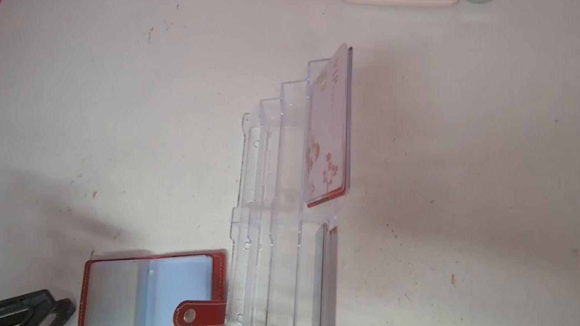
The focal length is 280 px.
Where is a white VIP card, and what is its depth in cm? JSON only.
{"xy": [328, 90], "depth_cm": 18.4}
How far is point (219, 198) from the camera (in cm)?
28.9
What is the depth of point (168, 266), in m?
0.280
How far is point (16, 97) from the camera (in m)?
0.390
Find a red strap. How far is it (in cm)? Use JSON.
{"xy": [208, 313], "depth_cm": 23.4}
